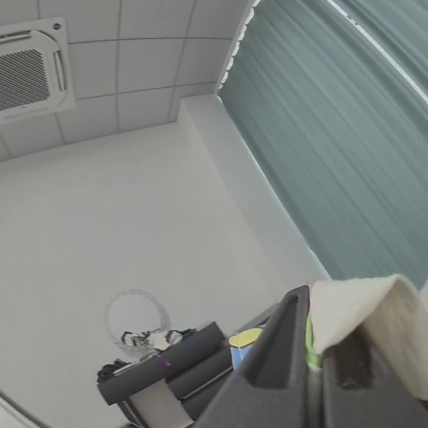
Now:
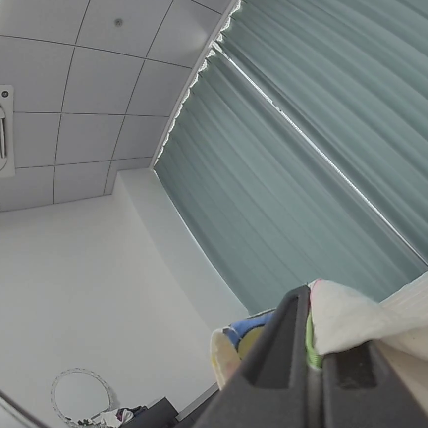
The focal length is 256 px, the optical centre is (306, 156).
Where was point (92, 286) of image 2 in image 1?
[155, 210]
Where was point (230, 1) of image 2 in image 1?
out of view
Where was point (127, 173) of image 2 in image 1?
[190, 99]
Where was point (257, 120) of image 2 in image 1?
[328, 36]
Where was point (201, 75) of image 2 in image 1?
out of view
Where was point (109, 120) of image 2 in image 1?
[169, 44]
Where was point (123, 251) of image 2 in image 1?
[187, 176]
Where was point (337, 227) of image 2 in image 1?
[413, 160]
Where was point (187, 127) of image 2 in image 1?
[251, 49]
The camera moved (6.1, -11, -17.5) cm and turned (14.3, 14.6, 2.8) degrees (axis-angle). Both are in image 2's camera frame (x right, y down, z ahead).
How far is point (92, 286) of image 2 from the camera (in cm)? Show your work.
Same point in image 1: (155, 210)
Lens distortion: too large to triangulate
Depth by eye ≈ 178.0 cm
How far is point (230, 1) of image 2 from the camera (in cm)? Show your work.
Same point in image 1: out of view, so can't triangulate
Depth by eye ≈ 206.3 cm
